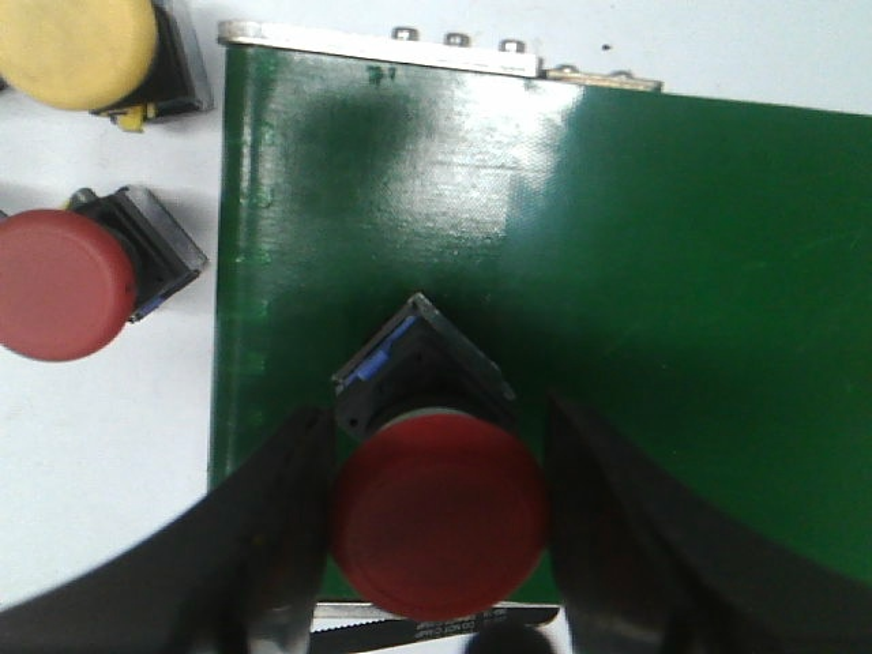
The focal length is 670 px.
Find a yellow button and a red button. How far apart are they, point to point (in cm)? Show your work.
Yellow button: at (74, 53), depth: about 15.4 cm
Red button: at (68, 285), depth: about 16.4 cm
Offset across the image: about 5.3 cm
Depth offset = 16.4 - 15.4 = 1.0 cm
Total distance = sqrt(offset across the image^2 + depth offset^2) = sqrt(5.3^2 + 1.0^2) = 5.4 cm
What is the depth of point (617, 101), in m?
0.17
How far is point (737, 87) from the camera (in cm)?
24.4
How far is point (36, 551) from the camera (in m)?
0.26
